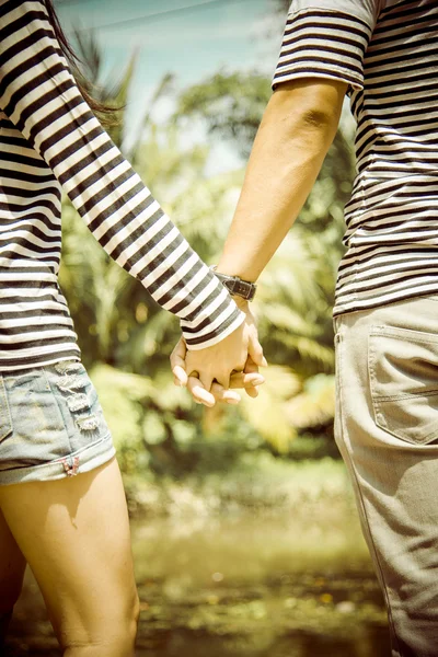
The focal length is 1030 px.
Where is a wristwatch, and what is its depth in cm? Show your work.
Position in the image: (237, 285)
Edge pixels: (210, 268), (254, 295)
Apparent size = sqrt((254 - 210)**2 + (295 - 268)**2) = 52 px
Actual size ~ 6.3 cm
Depth = focal length * actual size / apparent size = 1030 * 6.3 / 52 = 124.8 cm
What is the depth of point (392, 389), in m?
1.145
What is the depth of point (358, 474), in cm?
117.9
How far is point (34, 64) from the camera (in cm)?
109.7
